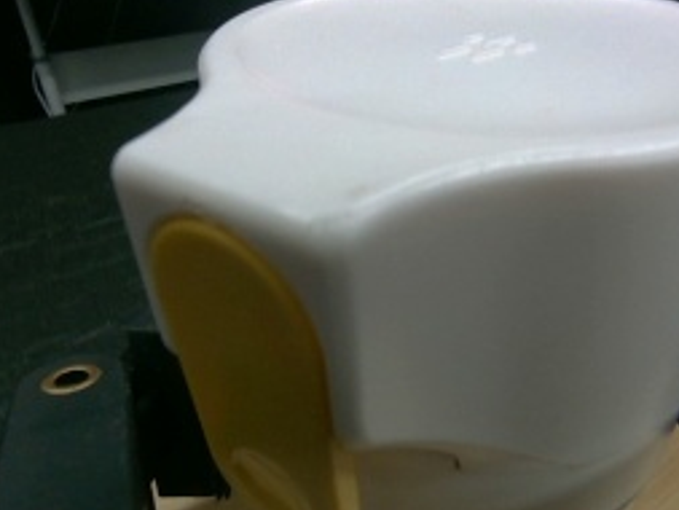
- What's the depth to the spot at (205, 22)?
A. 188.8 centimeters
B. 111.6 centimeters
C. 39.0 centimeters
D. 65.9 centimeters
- A
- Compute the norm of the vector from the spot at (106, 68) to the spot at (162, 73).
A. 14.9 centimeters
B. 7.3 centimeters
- A
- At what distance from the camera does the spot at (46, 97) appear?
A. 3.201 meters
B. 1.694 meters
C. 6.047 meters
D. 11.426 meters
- B
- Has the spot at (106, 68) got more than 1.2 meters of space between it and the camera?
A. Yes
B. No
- A
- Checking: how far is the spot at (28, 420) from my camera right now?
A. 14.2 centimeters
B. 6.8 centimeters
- B
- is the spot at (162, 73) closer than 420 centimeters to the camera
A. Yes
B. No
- A
